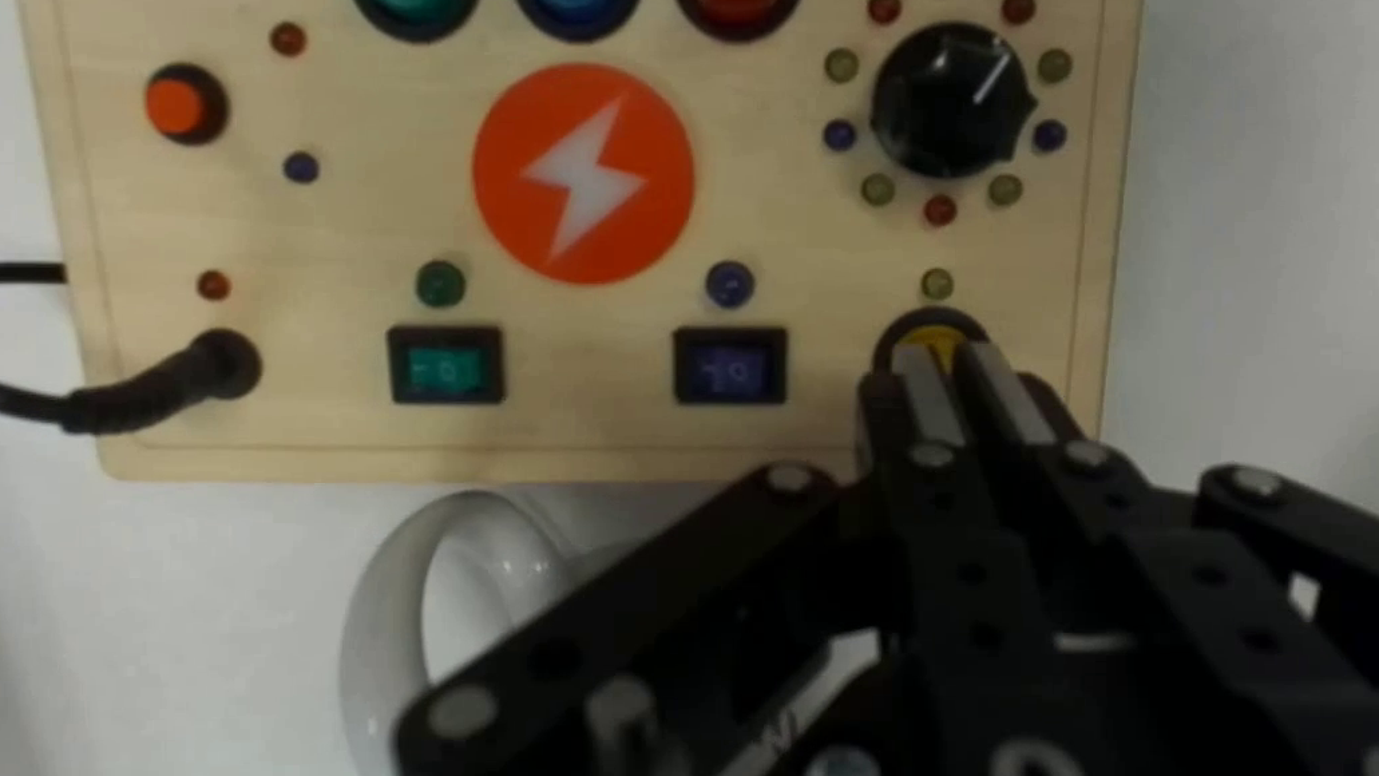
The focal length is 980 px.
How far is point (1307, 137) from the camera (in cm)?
19.9
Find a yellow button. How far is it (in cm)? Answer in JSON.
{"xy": [934, 337], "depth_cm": 18.0}
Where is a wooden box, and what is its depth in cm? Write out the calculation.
Pixel: (587, 372)
Edge pixels: (46, 151), (1125, 151)
Apparent size = 1125 − 46 = 1079 px
Real size ≈ 19.7 cm
Distance = focal length × real size / apparent size = 980 × 19.7 / 1079 = 17.9 cm
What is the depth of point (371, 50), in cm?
17.5
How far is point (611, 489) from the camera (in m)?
0.217
